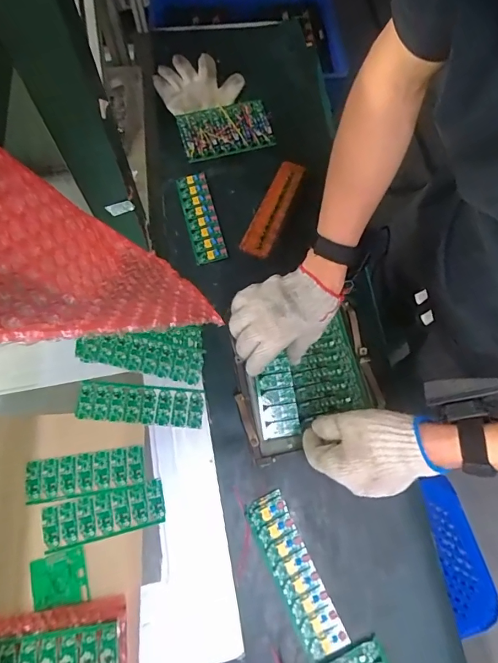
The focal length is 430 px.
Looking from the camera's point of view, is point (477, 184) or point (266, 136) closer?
point (477, 184)

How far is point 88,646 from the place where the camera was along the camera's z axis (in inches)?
18.10

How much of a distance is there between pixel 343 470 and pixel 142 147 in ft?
1.89

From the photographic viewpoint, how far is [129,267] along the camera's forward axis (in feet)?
0.90

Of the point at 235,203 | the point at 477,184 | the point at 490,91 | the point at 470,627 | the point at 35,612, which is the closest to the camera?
the point at 490,91

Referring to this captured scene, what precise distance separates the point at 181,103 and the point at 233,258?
0.31 meters

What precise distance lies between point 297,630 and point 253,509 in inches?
5.17

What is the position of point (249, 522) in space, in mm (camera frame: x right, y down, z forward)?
(0, 228, 544)

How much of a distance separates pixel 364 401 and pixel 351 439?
0.15 meters

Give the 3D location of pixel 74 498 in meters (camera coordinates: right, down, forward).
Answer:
(-0.207, 0.195, 0.524)

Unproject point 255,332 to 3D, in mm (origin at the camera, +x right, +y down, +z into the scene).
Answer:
(8, -2, 529)

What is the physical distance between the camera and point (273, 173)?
0.71 metres

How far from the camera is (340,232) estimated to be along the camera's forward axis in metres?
0.48

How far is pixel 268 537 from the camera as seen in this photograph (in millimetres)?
534

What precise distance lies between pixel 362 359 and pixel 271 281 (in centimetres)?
17.2

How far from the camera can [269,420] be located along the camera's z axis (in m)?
0.58

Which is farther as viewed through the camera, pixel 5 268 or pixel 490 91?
pixel 490 91

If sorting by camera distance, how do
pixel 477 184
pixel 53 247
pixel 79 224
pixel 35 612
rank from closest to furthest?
1. pixel 53 247
2. pixel 79 224
3. pixel 477 184
4. pixel 35 612

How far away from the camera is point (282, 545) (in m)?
0.53

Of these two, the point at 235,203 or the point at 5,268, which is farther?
the point at 235,203

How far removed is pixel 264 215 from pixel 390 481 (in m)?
0.41

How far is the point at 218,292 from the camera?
0.64m

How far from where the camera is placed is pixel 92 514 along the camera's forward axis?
1.708 ft
